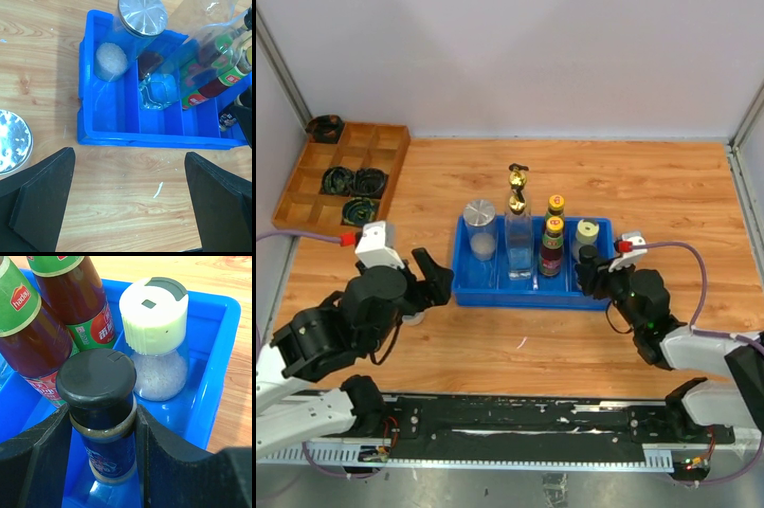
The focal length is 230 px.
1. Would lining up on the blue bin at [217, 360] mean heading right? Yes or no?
yes
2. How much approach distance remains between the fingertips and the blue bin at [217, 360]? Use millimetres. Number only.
28
